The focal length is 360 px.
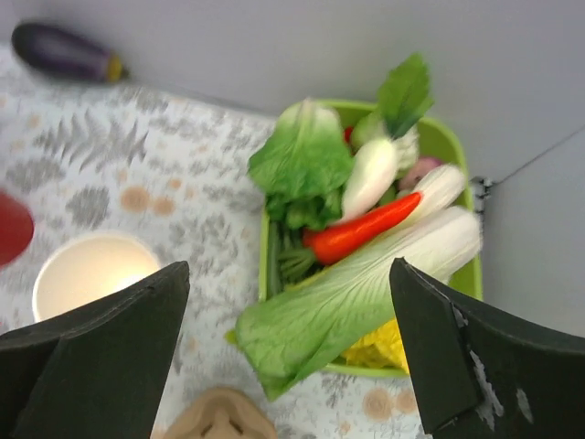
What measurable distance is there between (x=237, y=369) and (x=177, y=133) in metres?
0.35

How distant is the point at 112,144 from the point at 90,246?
30.6 centimetres

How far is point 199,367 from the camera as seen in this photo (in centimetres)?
44.6

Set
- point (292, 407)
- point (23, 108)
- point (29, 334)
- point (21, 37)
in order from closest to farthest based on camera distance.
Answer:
1. point (29, 334)
2. point (292, 407)
3. point (21, 37)
4. point (23, 108)

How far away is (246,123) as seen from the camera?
0.57m

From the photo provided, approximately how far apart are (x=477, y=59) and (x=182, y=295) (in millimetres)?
436

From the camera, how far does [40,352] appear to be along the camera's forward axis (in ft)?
0.20

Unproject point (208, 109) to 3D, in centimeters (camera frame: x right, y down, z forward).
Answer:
(-13.4, -18.1, 57.0)

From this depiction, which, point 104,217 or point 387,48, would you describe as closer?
point 387,48

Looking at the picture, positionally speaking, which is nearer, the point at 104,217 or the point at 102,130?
the point at 104,217

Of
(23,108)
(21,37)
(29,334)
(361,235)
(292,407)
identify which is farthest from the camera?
(23,108)

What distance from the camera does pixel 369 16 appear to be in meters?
0.40

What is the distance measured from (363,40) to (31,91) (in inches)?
19.21

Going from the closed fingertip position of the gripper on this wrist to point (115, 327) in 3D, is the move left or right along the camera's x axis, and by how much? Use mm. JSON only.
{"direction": "left", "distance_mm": 42}

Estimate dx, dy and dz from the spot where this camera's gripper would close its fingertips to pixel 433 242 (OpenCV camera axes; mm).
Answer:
(150, 1, 228)

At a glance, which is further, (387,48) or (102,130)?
(102,130)

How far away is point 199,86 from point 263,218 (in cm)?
26.4

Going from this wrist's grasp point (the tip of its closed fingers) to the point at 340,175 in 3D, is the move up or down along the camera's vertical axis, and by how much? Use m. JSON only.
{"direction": "up", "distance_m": 0.071}

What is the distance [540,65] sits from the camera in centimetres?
40.2

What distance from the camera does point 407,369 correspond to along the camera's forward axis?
1.166 feet

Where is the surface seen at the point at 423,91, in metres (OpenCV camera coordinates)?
(0.154, -0.155, 0.420)

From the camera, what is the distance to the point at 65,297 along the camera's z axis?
0.863 feet

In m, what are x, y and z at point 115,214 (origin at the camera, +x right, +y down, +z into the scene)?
(-0.244, -0.012, 0.492)

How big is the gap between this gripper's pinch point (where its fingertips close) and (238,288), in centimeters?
35.0

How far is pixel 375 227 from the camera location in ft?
1.35

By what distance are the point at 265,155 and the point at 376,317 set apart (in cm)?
21.3

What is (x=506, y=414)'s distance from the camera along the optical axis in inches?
2.75
